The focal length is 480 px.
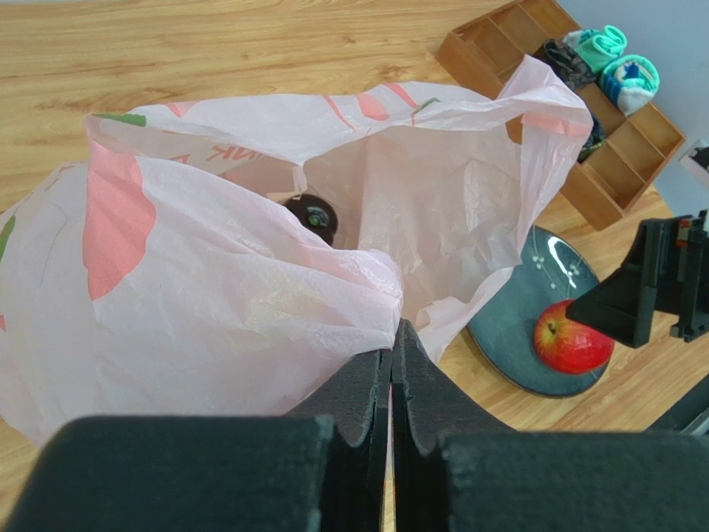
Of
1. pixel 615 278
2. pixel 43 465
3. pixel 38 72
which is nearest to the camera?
pixel 43 465

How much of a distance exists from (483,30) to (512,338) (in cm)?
46.6

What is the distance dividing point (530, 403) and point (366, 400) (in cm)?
47.9

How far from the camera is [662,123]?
73.7 centimetres

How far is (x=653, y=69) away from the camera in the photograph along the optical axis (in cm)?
68.8

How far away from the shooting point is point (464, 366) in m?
0.501

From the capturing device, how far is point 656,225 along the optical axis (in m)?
0.328

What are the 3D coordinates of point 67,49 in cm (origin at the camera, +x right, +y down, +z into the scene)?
(-29.1, -22.1, 51.2)

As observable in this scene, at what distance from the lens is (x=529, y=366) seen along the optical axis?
50.8 centimetres

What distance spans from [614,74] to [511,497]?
814mm

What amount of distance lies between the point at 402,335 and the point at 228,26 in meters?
0.578

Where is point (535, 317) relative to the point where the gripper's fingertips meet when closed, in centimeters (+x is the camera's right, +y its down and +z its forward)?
(20.1, 4.0, 39.6)

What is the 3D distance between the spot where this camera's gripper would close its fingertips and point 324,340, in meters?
0.034

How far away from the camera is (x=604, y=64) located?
0.688m

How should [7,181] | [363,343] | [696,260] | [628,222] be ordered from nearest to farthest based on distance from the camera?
1. [363,343]
2. [696,260]
3. [7,181]
4. [628,222]

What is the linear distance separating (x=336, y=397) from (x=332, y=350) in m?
0.032

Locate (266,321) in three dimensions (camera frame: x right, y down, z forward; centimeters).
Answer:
(-2.2, 1.4, 12.5)

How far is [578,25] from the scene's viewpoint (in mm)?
761

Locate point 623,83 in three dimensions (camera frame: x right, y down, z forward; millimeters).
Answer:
(396, -268, 673)

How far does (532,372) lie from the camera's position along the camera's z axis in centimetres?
50.3

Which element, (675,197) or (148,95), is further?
(675,197)

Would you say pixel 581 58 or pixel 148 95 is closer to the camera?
pixel 148 95

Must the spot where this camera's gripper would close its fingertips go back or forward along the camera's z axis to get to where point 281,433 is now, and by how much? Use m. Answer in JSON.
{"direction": "back", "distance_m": 0.115}

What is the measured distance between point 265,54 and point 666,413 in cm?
66.2

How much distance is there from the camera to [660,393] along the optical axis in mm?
568

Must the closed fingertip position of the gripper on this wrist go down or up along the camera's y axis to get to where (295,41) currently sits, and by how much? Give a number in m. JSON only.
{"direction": "up", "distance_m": 0.303}

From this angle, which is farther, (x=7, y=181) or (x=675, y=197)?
(x=675, y=197)
